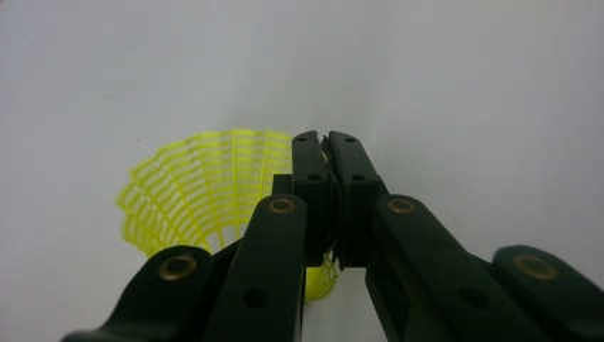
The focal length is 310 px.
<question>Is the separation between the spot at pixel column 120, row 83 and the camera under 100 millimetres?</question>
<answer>no</answer>
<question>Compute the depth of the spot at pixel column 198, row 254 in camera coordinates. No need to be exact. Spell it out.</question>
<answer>sixty-six millimetres</answer>
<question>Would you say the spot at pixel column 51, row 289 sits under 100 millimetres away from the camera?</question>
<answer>no</answer>
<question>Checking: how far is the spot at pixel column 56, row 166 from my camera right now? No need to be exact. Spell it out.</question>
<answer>one hundred eighty-four millimetres</answer>
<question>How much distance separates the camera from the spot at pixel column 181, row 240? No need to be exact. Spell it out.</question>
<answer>one hundred forty-five millimetres</answer>
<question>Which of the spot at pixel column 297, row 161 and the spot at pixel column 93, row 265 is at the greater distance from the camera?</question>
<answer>the spot at pixel column 93, row 265</answer>
